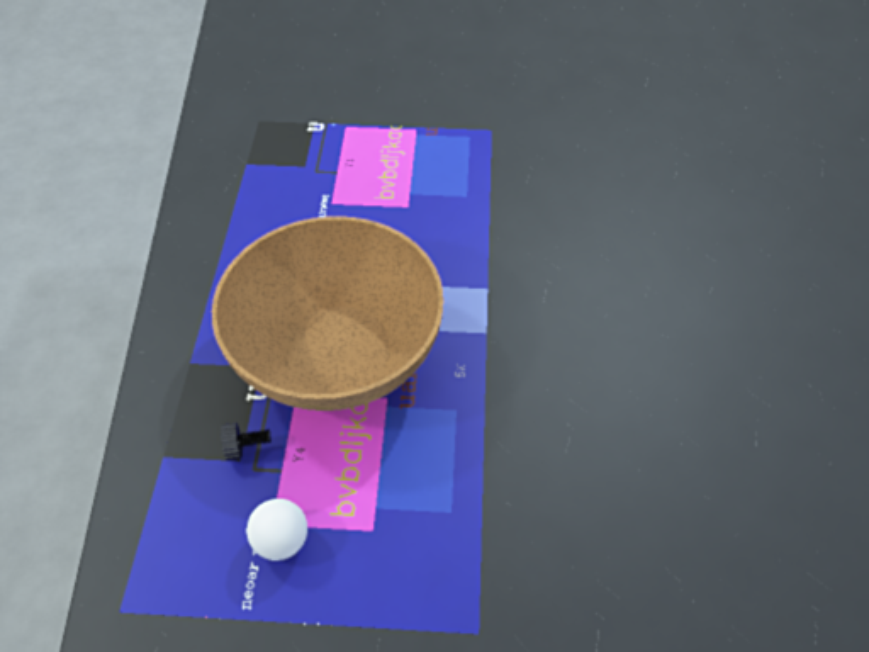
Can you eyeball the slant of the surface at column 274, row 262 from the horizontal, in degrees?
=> 66 degrees.
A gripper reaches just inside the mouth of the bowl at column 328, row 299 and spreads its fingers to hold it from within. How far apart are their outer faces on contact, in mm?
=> 176 millimetres.
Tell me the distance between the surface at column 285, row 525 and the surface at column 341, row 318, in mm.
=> 211 millimetres.
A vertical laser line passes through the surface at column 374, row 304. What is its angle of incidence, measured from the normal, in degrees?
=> 39 degrees.
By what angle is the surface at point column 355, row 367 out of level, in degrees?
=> 0 degrees.
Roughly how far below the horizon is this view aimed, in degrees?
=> 54 degrees.
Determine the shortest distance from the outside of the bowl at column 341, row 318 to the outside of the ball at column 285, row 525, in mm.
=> 69 millimetres.
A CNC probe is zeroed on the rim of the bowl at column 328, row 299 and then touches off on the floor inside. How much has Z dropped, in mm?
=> 68 millimetres.
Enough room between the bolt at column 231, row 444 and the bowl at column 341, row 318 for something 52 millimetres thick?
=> No.
